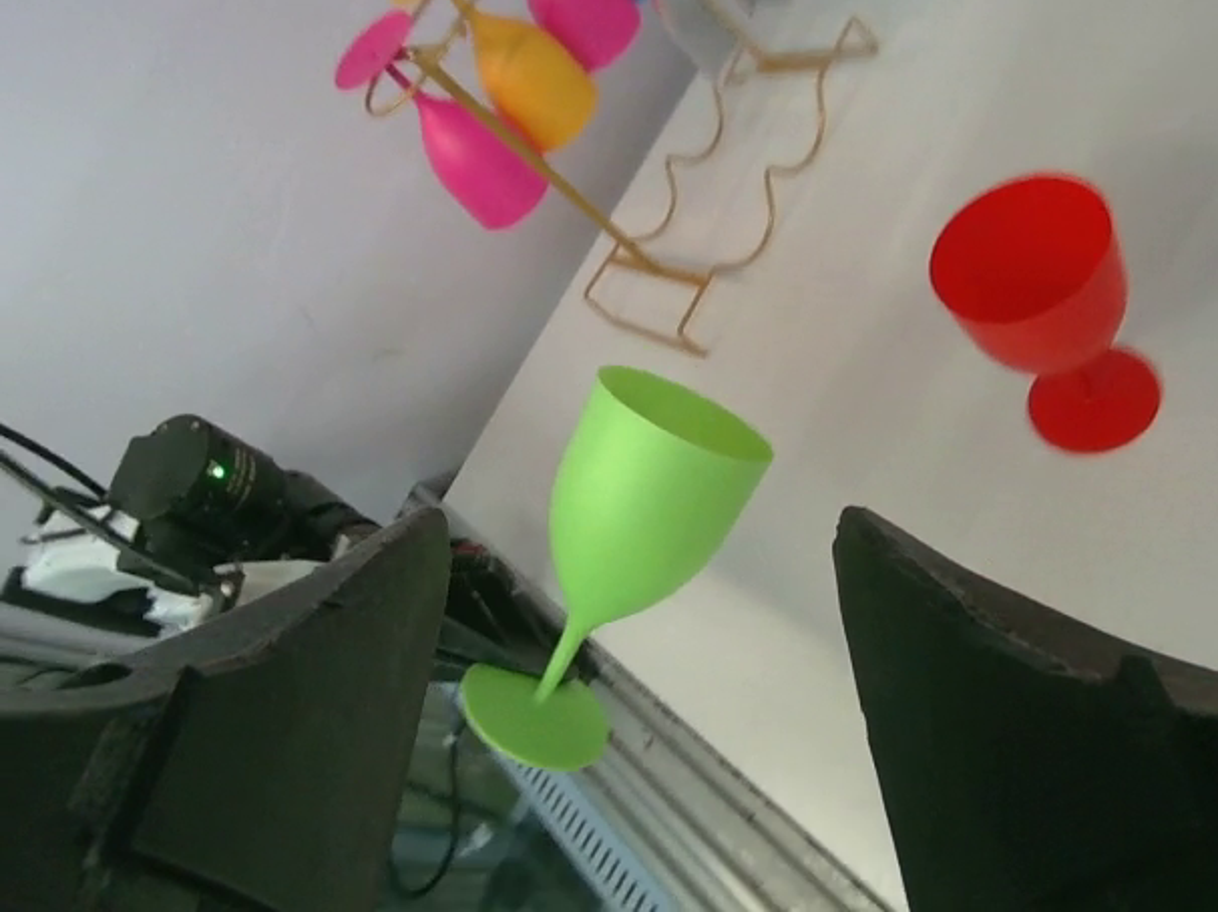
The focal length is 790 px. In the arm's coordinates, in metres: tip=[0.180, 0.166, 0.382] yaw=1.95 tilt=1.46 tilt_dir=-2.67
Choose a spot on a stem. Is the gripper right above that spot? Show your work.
Stem: at (573, 635)
Going straight down, the gripper lands at: (1106, 751)
Error right in the picture ~ -0.160 m
Error up in the picture ~ 0.039 m
Picture right, in the arm's axes = (cos(yaw), sin(yaw)) = (cos(1.95), sin(1.95)) = (-0.370, 0.929)
Picture up, in the arm's axes = (-sin(yaw), cos(yaw)) = (-0.929, -0.370)
Move = error right * picture right + error up * picture up = -0.160 * (-0.370, 0.929) + 0.039 * (-0.929, -0.370) = (0.023, -0.163) m
New position = tip + move = (0.180, 0.166) + (0.023, -0.163) = (0.203, 0.003) m
Length of the move = sqrt(0.023**2 + (-0.163)**2) = 0.165 m
Lined up (within 0.02 m)? 0.165 >= 0.02, so no
